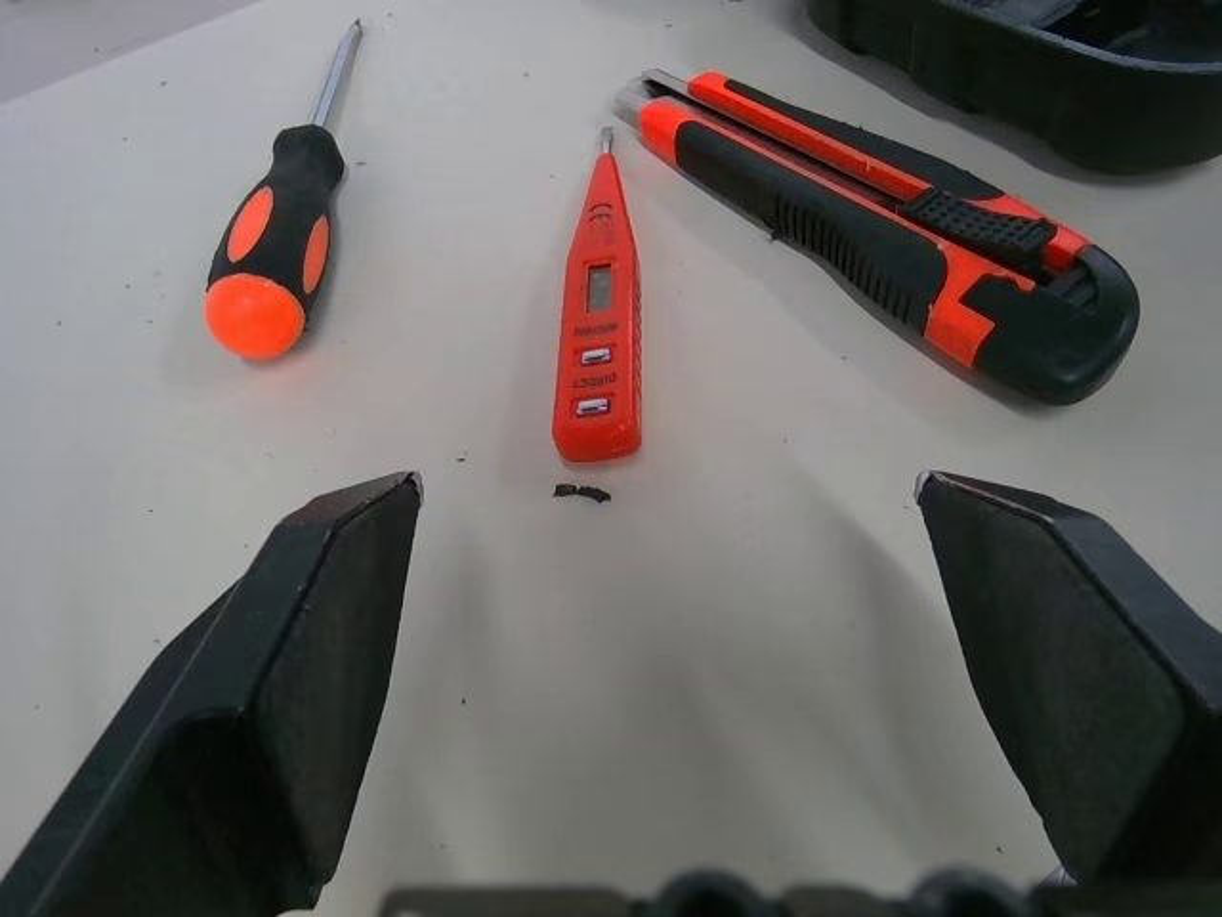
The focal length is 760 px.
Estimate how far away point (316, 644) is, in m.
0.067
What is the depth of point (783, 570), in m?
0.136
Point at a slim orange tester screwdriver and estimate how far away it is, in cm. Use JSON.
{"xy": [596, 415], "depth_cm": 15.0}
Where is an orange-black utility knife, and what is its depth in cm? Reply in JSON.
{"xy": [999, 285], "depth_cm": 15.2}
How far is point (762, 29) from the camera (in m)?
0.241
